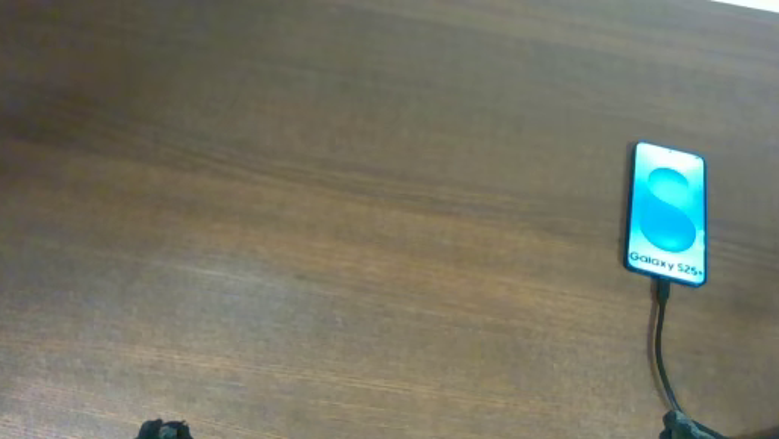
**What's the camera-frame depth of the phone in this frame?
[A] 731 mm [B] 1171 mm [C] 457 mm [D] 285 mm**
C

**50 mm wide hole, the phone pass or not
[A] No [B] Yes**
A

